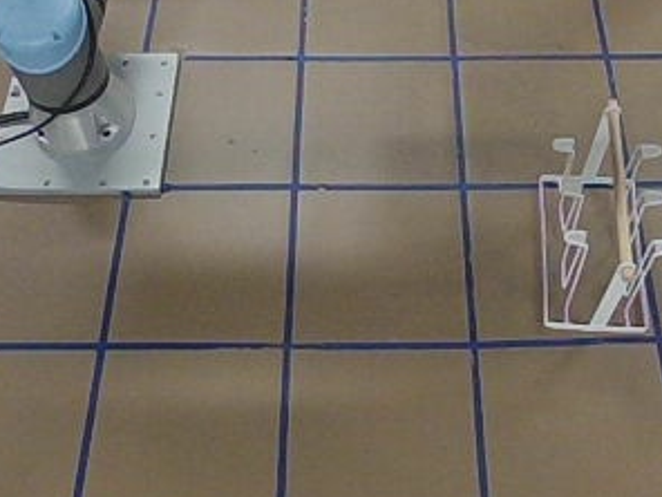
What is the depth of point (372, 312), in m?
1.085
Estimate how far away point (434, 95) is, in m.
1.259
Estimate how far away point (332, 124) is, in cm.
123.5
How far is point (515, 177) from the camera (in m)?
1.184
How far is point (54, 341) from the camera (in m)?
1.065
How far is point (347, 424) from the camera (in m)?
1.011
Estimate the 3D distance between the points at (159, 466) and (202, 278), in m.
0.250
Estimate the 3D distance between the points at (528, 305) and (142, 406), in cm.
51.0
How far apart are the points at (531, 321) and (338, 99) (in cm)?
44.9
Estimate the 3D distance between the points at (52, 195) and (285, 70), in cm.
39.2
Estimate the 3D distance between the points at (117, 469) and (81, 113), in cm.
48.0
